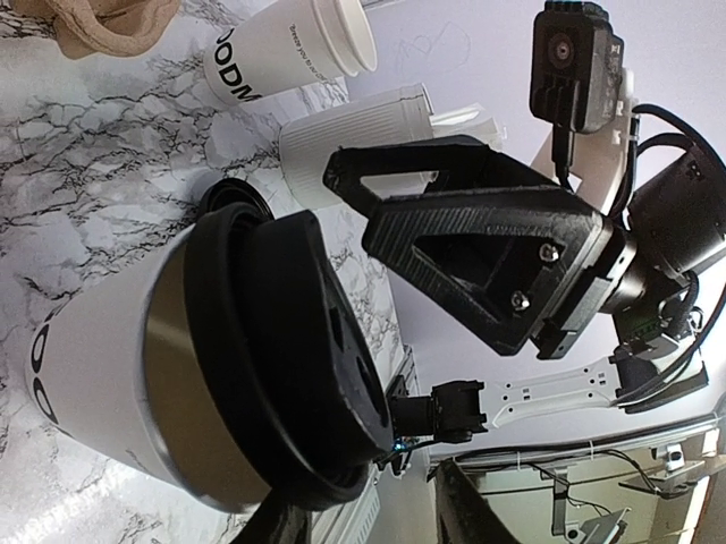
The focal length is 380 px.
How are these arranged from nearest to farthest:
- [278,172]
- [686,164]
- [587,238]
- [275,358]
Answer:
[275,358] → [587,238] → [686,164] → [278,172]

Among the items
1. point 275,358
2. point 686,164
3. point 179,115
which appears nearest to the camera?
point 275,358

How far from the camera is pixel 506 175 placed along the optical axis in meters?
0.16

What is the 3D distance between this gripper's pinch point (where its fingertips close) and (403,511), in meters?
0.57

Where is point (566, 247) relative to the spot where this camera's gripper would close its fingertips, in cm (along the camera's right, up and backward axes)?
(6.7, 6.4, -2.7)

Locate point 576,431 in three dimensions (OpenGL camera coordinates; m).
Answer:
(0.441, -0.323, -0.692)

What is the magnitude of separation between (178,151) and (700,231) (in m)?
0.32

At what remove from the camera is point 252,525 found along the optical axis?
6.3cm

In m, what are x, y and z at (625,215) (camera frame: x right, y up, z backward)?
(0.145, 0.036, -0.182)

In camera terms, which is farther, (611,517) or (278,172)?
(611,517)

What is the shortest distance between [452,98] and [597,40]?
2.046 ft

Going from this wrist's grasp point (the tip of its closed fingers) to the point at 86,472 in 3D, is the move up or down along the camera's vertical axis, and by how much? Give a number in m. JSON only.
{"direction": "down", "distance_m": 0.037}

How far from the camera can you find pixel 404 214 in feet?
0.36

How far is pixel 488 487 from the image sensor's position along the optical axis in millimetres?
2433

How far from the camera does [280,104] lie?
1.269ft

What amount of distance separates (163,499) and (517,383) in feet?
1.50

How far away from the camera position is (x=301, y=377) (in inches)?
2.93

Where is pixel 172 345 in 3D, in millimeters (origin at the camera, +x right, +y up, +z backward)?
(-41, -14, -72)

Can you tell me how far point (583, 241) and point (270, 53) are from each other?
0.801 feet

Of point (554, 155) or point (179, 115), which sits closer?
point (554, 155)

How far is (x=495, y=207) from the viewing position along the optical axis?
0.374 feet

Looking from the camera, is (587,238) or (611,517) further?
(611,517)

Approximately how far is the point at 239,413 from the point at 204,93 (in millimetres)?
280

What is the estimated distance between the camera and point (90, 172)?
0.527 feet

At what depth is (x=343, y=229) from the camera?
1.666ft

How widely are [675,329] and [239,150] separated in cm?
36.0

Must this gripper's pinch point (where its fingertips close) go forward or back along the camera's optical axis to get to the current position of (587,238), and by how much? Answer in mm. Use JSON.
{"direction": "forward", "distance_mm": 26}
